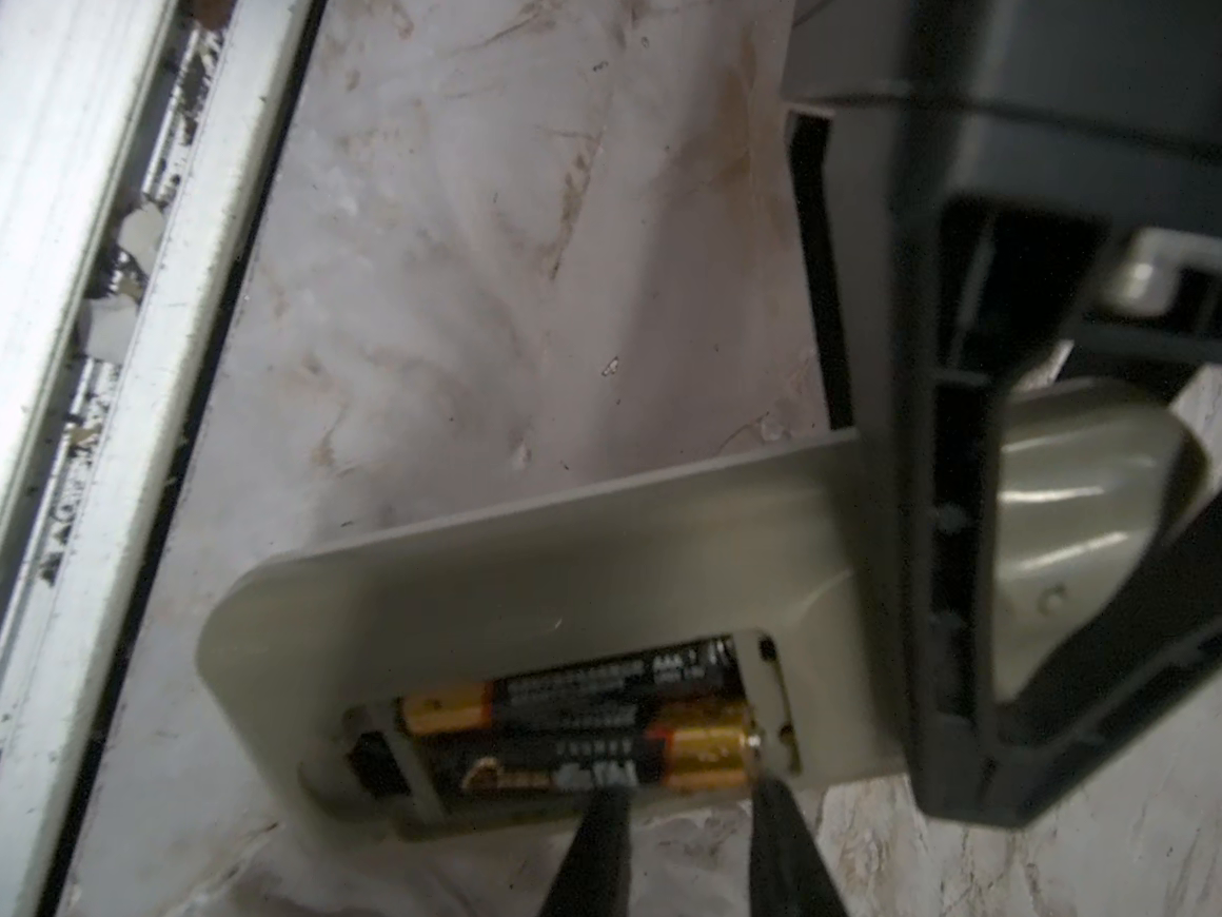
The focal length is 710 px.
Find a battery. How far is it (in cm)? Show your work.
Location: (613, 691)
Opposite edges: (406, 731), (737, 670)
Apparent size = sqrt((737 - 406)^2 + (731 - 670)^2) = 337 px
Real size ≈ 4.4 cm
Depth = focal length * real size / apparent size = 710 * 4.4 / 337 = 9.3 cm
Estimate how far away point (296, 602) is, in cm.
9.0
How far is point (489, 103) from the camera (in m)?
0.161
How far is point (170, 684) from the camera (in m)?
0.133
